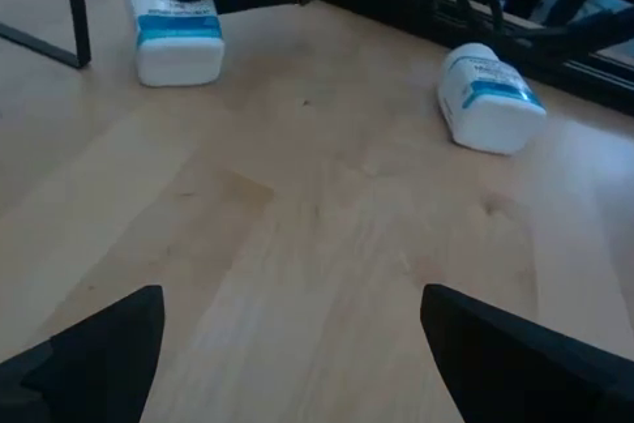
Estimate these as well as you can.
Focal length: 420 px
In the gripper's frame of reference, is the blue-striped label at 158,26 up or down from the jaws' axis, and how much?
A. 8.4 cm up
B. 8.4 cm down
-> A.
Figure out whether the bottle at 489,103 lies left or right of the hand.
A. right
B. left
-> A.
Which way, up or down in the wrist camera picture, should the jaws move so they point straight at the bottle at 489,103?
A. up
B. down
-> A.
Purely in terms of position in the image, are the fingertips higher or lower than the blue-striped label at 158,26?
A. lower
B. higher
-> A.
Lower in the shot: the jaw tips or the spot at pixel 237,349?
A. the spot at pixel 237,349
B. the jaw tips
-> A.
